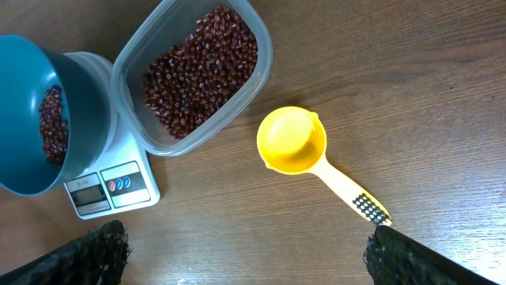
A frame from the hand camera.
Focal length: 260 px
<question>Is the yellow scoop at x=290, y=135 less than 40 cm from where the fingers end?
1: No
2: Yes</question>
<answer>2</answer>
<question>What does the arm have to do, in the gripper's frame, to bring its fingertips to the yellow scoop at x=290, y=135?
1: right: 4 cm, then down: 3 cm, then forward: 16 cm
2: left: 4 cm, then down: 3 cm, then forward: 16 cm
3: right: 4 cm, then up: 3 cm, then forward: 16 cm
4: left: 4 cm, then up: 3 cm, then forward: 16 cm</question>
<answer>1</answer>
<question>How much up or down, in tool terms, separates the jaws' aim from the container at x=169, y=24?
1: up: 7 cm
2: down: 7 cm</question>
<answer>1</answer>
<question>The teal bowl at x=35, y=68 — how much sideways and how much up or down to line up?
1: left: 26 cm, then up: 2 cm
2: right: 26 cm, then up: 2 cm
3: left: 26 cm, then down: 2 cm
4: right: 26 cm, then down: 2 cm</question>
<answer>1</answer>
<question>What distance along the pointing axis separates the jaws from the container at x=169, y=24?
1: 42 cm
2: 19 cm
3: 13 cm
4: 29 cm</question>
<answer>2</answer>
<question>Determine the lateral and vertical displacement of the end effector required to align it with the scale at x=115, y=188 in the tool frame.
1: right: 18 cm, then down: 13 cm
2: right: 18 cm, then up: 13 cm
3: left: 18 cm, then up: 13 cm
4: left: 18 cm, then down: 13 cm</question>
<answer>4</answer>
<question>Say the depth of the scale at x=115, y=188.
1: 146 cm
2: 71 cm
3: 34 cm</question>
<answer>3</answer>
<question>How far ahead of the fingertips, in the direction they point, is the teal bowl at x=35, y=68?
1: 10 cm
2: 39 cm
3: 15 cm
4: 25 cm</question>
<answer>4</answer>
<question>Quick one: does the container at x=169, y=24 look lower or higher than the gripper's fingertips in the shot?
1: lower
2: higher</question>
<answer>2</answer>
